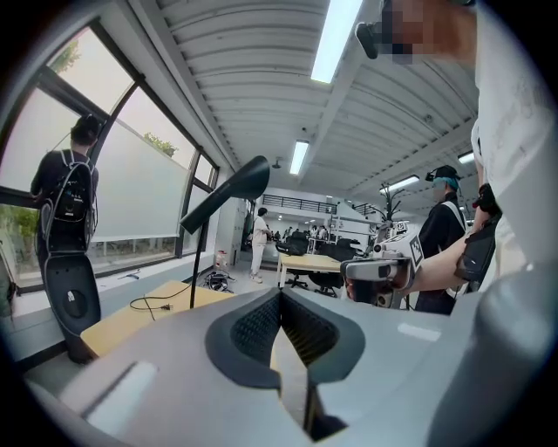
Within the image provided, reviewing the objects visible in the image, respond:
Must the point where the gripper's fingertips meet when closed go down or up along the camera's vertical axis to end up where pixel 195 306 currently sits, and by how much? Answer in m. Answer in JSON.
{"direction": "down", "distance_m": 0.330}

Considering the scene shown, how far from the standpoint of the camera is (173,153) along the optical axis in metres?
1.61

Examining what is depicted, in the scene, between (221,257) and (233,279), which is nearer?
(233,279)

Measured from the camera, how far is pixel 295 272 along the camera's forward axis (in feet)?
7.67

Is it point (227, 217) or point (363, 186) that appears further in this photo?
point (363, 186)

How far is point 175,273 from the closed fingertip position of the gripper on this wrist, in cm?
230.6

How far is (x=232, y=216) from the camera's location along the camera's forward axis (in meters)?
3.04

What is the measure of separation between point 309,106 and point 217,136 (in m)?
1.71

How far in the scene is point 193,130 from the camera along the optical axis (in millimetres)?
1713

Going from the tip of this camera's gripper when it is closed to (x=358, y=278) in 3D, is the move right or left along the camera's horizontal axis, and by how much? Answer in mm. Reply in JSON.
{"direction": "right", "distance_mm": 124}

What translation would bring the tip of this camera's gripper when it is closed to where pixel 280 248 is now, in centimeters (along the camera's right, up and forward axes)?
(3.8, -41.0, 228.4)

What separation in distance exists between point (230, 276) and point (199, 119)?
3.03 meters

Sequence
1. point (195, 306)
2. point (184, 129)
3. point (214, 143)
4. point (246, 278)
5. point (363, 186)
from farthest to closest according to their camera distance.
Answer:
point (363, 186) > point (246, 278) > point (214, 143) > point (184, 129) > point (195, 306)

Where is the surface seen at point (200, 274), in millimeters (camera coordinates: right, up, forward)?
(-1587, -1050, 2361)

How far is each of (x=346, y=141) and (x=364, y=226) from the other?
3.08 meters

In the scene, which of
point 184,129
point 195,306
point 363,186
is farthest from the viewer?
point 363,186

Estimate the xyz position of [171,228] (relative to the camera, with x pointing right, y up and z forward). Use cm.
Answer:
(-181.7, -8.6, 188.7)

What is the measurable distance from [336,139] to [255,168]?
96.38 inches

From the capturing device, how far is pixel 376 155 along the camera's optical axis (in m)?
2.16

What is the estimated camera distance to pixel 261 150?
2791mm

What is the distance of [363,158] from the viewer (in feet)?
7.83

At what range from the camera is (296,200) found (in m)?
5.01

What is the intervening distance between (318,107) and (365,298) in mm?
2209

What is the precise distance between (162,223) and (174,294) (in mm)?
1767

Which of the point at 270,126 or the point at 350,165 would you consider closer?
the point at 270,126

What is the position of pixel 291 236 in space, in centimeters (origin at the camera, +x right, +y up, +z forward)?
(29.8, -27.8, 280.3)

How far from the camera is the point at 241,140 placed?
2442 millimetres
